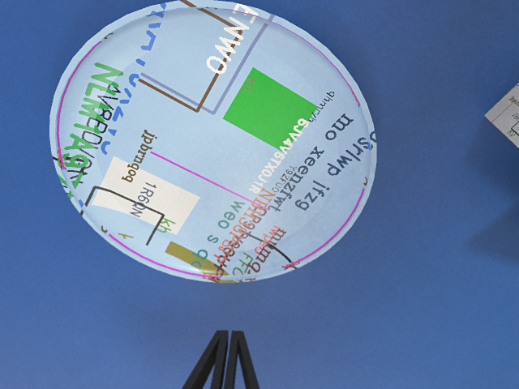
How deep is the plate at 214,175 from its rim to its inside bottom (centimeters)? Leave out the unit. 0.9
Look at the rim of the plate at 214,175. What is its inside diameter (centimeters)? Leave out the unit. 14.3
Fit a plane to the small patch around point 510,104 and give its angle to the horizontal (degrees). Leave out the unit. 90
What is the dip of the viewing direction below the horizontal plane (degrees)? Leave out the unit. 54
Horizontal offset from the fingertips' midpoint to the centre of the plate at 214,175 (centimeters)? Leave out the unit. 1.5
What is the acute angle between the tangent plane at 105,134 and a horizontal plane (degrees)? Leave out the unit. 0
